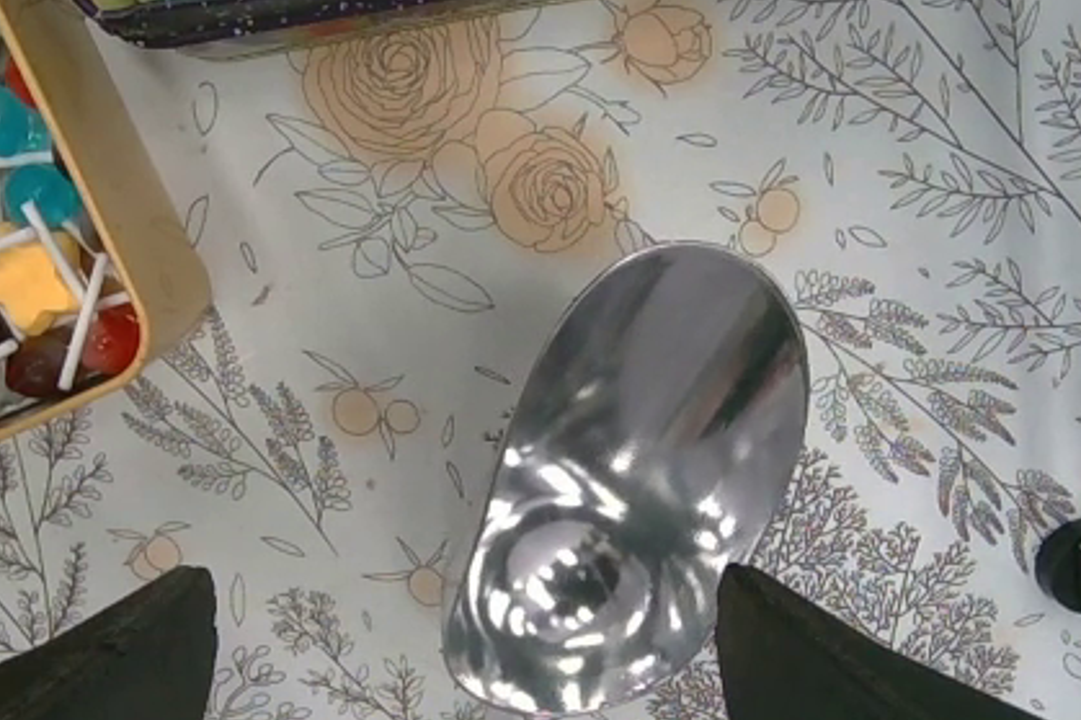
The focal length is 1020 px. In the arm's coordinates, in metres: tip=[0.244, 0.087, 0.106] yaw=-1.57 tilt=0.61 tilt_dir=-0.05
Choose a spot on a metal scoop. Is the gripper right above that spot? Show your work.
Metal scoop: pixel (661, 416)
Going straight down, the gripper lands at: (459, 436)
Offset right in the image ≈ 0.034 m
Offset up in the image ≈ 0.020 m
Image right, in the arm's axes = (cos(yaw), sin(yaw)) = (cos(-1.57), sin(-1.57)) = (0.001, -1.000)
Image up, in the arm's axes = (-sin(yaw), cos(yaw)) = (1.000, 0.001)
Move = offset right × image right + offset up × image up = 0.034 × (0.001, -1.000) + 0.020 × (1.000, 0.001) = (0.020, -0.034) m
New position = tip + move = (0.244, 0.087) + (0.020, -0.034) = (0.264, 0.053) m
Length of the move = √(0.020² + (-0.034)²) = 0.039 m
Lined up (within 0.02 m)? 0.039 ≥ 0.02, so no
